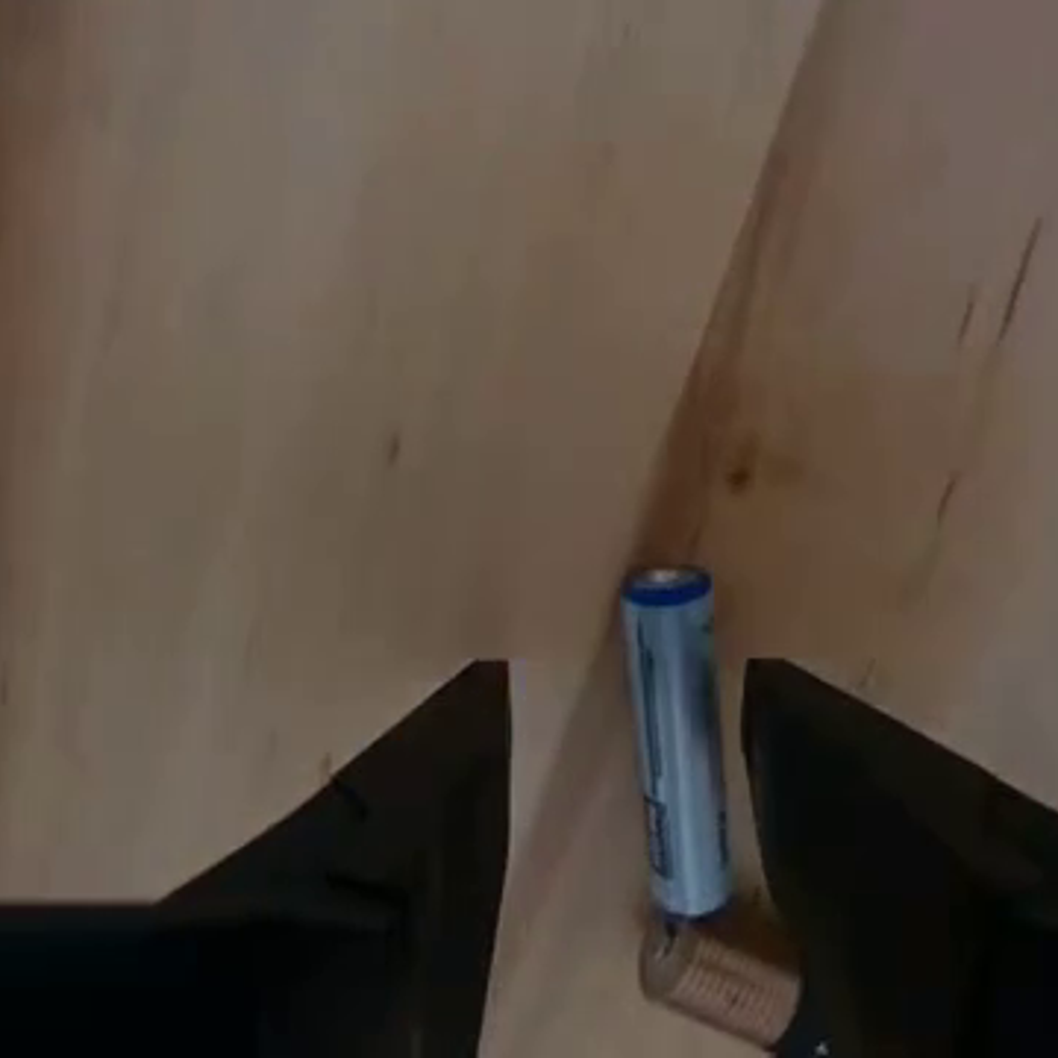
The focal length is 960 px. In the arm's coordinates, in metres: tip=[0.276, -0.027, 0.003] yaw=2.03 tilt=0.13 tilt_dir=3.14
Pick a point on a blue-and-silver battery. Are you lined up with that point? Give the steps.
Blue-and-silver battery: at (674, 739)
Going straight down, the gripper lands at: (620, 703)
Gap right in the picture ≈ 0.006 m
Gap up in the picture ≈ -0.003 m
Picture right, in the arm's axes = (cos(yaw), sin(yaw)) = (cos(2.03), sin(2.03)) = (-0.443, 0.896)
Picture up, in the arm's axes = (-sin(yaw), cos(yaw)) = (-0.896, -0.443)
Move = gap right × picture right + gap up × picture up = 0.006 × (-0.443, 0.896) + (-0.003) × (-0.896, -0.443) = (0.000, 0.007) m
Target = tip + move = (0.276, -0.027) + (0.000, 0.007) = (0.276, -0.020) m
Length of the move = √(0.000² + 0.007²) = 0.007 m
Lined up (within 0.02 m)? 0.007 < 0.02, so yes
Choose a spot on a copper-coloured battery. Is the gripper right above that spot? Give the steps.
Copper-coloured battery: at (733, 971)
Going straight down, the gripper lands at: (620, 703)
Gap right in the picture ≈ 0.014 m
Gap up in the picture ≈ -0.035 m
Picture right, in the arm's axes = (cos(yaw), sin(yaw)) = (cos(2.03), sin(2.03)) = (-0.443, 0.896)
Picture up, in the arm's axes = (-sin(yaw), cos(yaw)) = (-0.896, -0.443)
Move = gap right × picture right + gap up × picture up = 0.014 × (-0.443, 0.896) + (-0.035) × (-0.896, -0.443) = (0.025, 0.028) m
Target = tip + move = (0.276, -0.027) + (0.025, 0.028) = (0.301, 0.001) m
Length of the move = √(0.025² + 0.028²) = 0.038 m
Lined up (within 0.02 m)? 0.038 ≥ 0.02, so no
